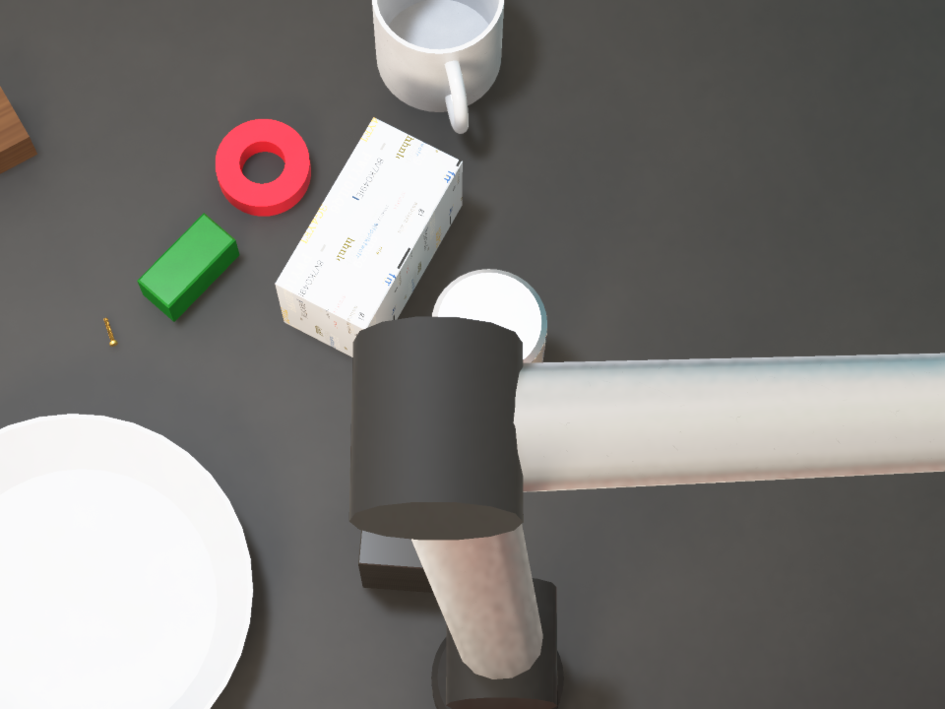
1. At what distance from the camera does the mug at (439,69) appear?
That's 1.48 m.
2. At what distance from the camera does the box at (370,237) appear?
That's 1.43 m.
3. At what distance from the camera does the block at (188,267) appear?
That's 1.48 m.
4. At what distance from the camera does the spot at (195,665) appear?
That's 1.43 m.
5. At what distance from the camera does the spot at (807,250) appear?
That's 1.52 m.
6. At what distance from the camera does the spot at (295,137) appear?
That's 1.52 m.
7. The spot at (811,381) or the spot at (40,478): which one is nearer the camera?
Going with the spot at (811,381).
